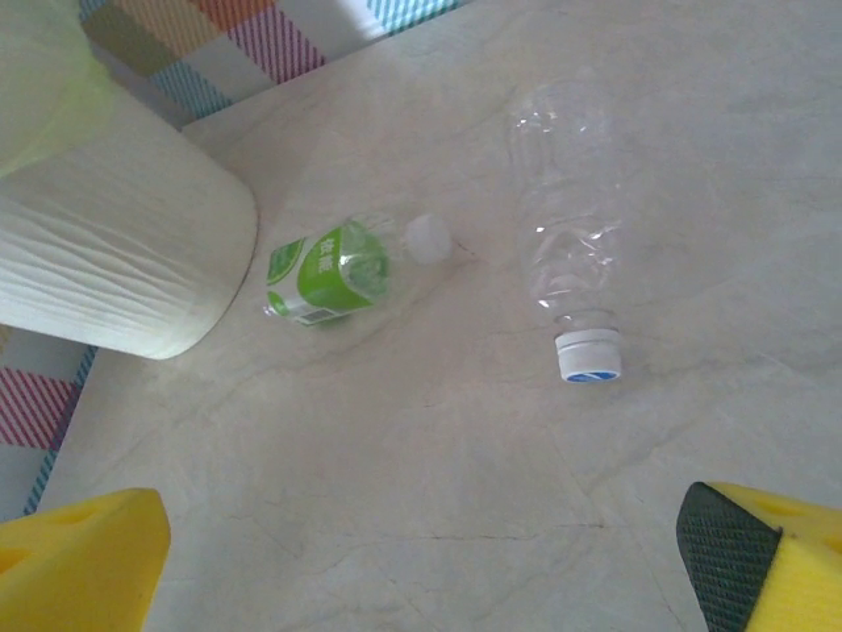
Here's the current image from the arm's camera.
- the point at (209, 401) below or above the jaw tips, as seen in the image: Above.
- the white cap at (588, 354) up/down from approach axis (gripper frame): Down: 0.057 m.
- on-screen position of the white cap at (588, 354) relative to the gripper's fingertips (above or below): Above.
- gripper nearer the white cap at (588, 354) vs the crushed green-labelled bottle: The white cap.
